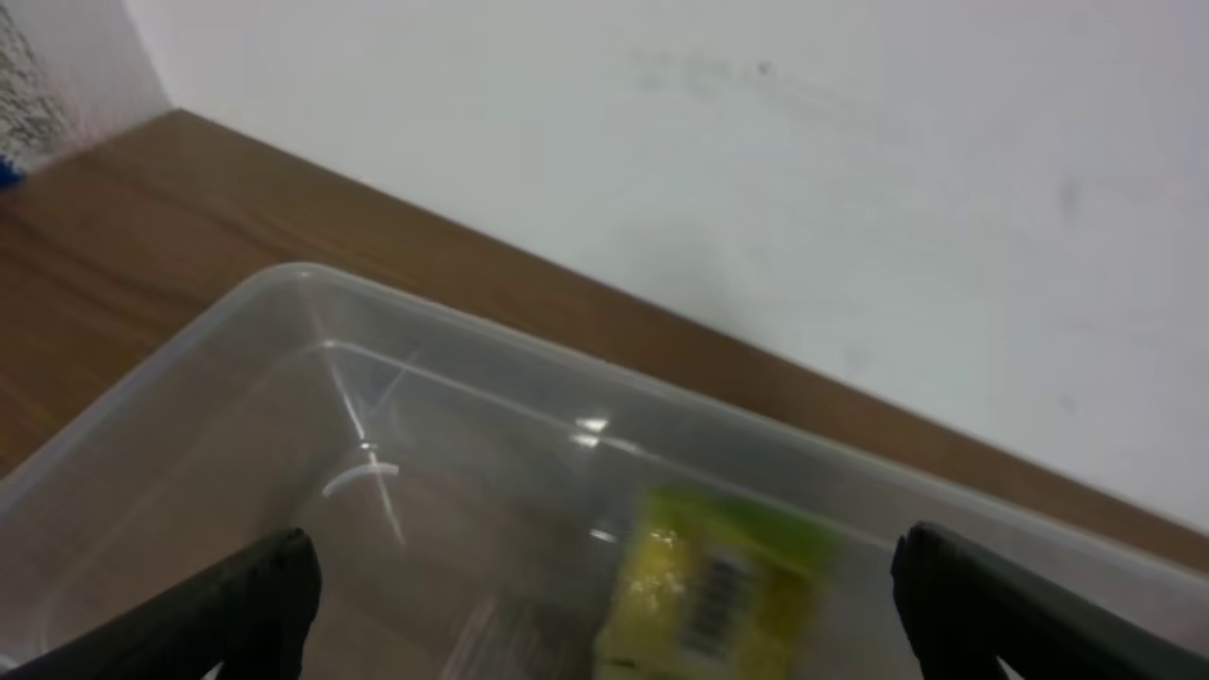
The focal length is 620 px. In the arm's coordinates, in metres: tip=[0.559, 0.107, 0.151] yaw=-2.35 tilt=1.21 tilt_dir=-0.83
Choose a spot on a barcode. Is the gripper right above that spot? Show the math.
Barcode: at (724, 582)
Spot straight below the gripper: below the picture
Error right in the picture ≈ 0.049 m
Error up in the picture ≈ 0.036 m
Picture right, in the arm's axes = (cos(yaw), sin(yaw)) = (cos(-2.35), sin(-2.35)) = (-0.703, -0.711)
Picture up, in the arm's axes = (-sin(yaw), cos(yaw)) = (0.711, -0.703)
Move = error right × picture right + error up × picture up = 0.049 × (-0.703, -0.711) + 0.036 × (0.711, -0.703) = (-0.009, -0.060) m
Target = tip + move = (0.559, 0.107) + (-0.009, -0.060) = (0.550, 0.047) m
Distance to move = √((-0.009)² + (-0.060)²) = 0.061 m
Lined up (within 0.02 m)? 0.061 ≥ 0.02, so no
